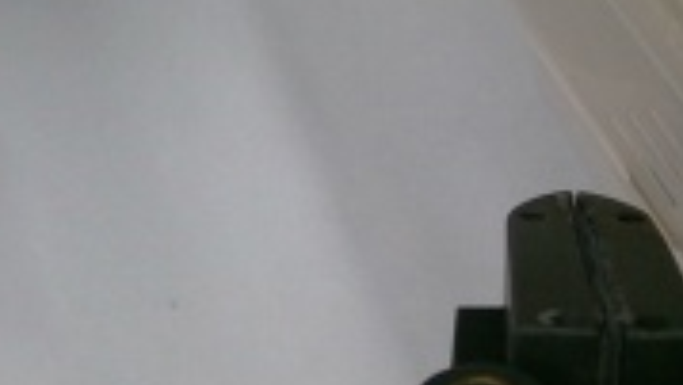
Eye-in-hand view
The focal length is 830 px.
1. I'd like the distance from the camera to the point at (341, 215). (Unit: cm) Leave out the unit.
20.4
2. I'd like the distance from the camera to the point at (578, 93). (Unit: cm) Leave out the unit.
19.9
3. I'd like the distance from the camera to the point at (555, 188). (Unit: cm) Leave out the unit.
19.1
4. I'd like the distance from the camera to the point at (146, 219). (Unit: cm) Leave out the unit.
21.9
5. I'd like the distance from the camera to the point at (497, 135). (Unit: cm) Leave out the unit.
20.1
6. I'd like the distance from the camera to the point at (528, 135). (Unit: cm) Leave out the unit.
19.9
